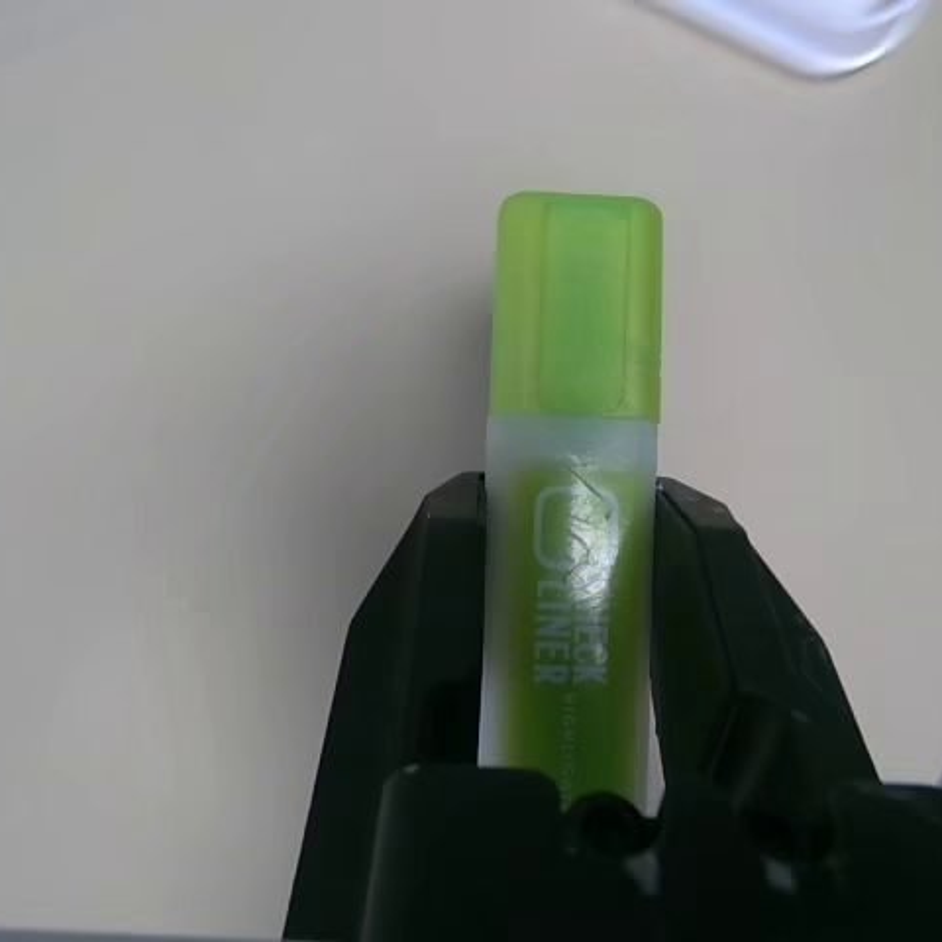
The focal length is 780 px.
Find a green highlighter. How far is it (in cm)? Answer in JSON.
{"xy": [574, 452], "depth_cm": 10.7}
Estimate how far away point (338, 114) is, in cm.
18.2
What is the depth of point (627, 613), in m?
0.106
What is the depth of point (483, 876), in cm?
5.6
